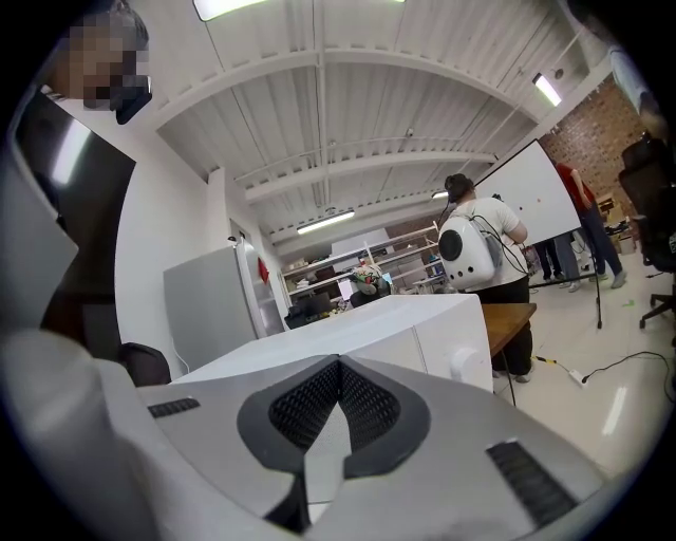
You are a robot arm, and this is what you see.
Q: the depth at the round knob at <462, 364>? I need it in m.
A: 0.127
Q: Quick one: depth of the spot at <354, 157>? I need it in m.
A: 2.183
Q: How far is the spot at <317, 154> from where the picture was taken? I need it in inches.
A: 75.3
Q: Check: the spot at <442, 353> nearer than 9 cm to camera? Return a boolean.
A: false
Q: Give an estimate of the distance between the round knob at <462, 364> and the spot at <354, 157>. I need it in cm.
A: 278.7
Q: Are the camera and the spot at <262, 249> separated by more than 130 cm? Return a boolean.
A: true
